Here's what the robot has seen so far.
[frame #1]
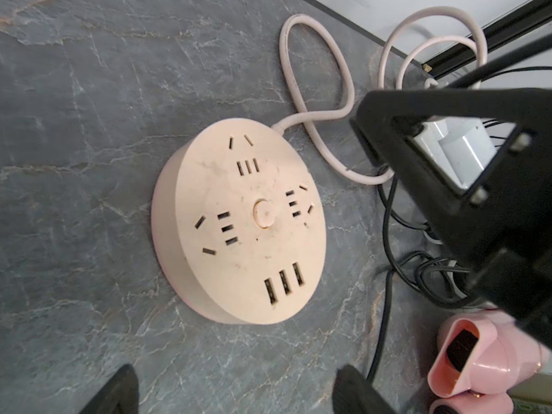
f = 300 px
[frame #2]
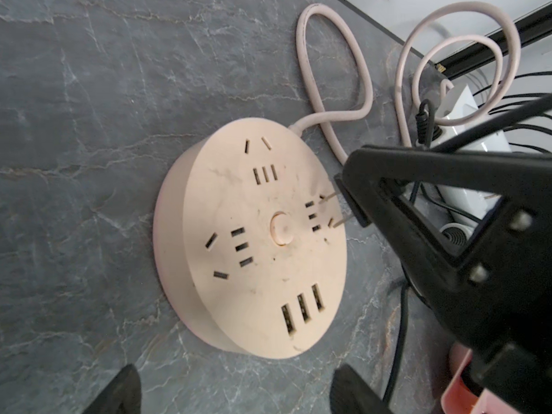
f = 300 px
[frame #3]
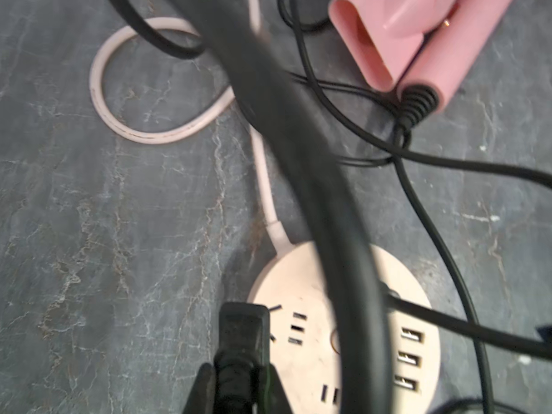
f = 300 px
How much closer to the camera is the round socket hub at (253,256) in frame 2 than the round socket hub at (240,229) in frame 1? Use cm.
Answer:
2.2 cm
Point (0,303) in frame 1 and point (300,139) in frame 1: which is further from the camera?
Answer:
point (300,139) in frame 1
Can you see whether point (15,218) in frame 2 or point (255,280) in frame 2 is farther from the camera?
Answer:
point (255,280) in frame 2
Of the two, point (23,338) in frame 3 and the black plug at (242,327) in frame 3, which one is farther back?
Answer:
point (23,338) in frame 3
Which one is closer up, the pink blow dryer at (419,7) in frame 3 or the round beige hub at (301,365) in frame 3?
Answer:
the round beige hub
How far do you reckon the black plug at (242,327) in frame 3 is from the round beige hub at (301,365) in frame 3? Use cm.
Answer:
8.2 cm
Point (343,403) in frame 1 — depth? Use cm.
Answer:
9.0 cm
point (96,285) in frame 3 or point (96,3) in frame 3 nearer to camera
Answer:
point (96,285) in frame 3
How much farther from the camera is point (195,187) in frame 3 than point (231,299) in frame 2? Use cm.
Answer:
8.2 cm
